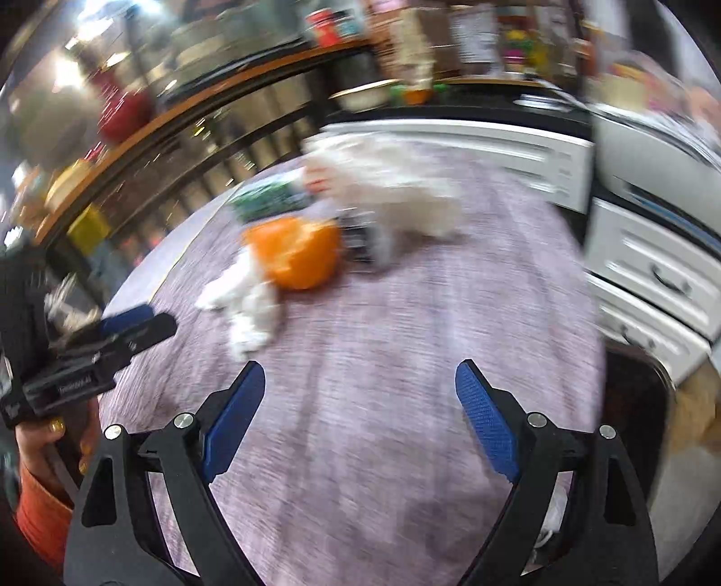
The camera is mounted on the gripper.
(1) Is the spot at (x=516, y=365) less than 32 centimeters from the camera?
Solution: Yes.
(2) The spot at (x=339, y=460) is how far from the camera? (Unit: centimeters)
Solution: Depth: 13.3 centimeters.
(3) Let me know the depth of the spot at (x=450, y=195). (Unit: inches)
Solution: Looks like 7.3 inches.
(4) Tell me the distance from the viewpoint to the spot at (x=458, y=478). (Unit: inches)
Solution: Roughly 4.3 inches from the viewpoint.
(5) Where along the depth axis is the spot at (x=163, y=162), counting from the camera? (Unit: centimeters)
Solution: It's roughly 96.2 centimeters from the lens.
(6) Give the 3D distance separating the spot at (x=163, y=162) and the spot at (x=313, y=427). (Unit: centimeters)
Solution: 141.0 centimeters
